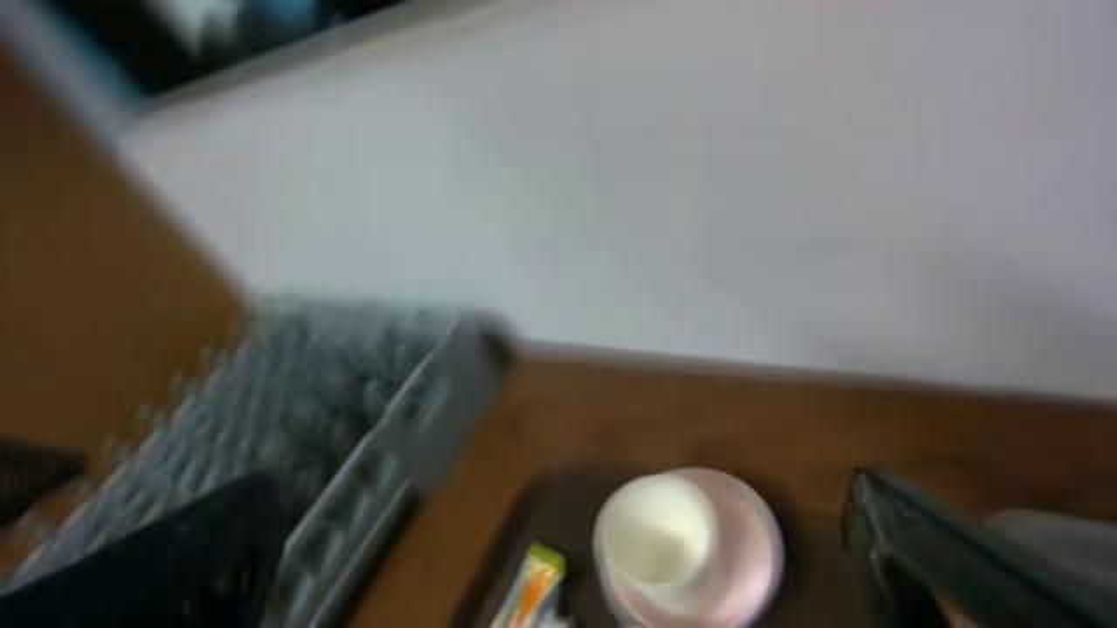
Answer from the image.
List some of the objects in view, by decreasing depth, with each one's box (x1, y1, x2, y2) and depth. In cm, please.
- dark tray: [454, 466, 867, 628], 50.5 cm
- yellow snack packet: [492, 543, 565, 628], 44.4 cm
- pink plate: [597, 468, 784, 628], 37.8 cm
- white cup: [595, 474, 717, 616], 37.5 cm

